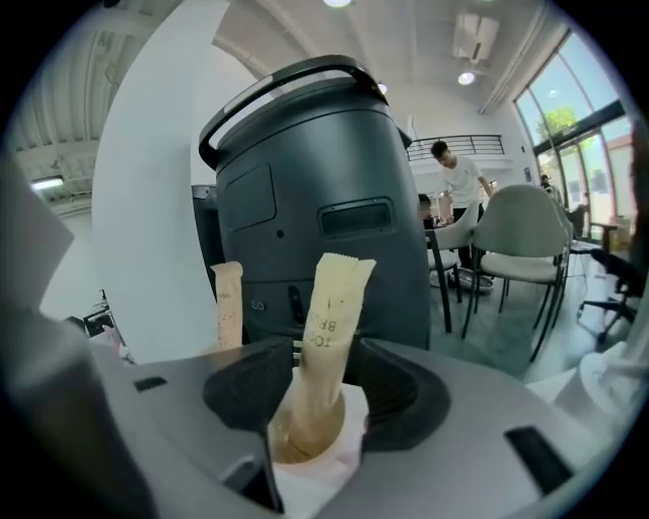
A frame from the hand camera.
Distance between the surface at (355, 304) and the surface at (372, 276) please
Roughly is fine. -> 181 millimetres
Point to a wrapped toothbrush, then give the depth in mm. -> (330, 325), 94 millimetres
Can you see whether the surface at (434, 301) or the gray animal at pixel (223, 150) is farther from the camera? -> gray animal not visible
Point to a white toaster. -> not in view
